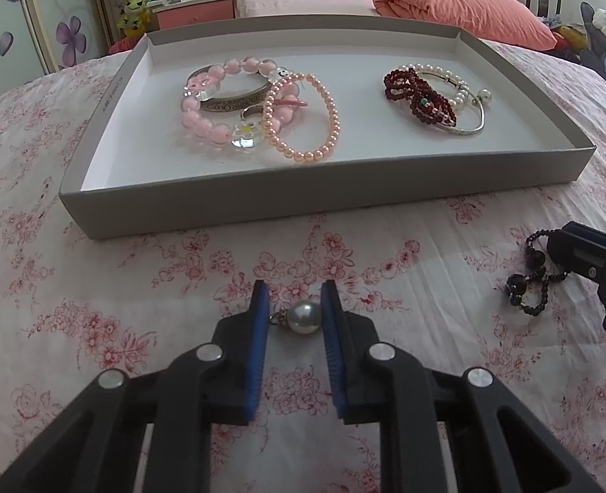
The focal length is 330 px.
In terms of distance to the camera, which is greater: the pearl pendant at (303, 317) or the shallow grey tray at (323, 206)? The shallow grey tray is the farther one.
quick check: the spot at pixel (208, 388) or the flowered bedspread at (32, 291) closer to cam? Looks like the spot at pixel (208, 388).
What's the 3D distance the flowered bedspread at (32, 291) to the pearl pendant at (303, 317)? It's about 13.8 cm.
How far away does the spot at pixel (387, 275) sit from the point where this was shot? It's roughly 13.9 cm from the lens.
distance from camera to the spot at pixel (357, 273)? 13.9 cm or so.
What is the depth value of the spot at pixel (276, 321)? 12.5 cm or so.
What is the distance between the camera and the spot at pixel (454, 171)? 14.2 cm or so.
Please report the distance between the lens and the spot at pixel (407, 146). Maybe 18.5 cm.
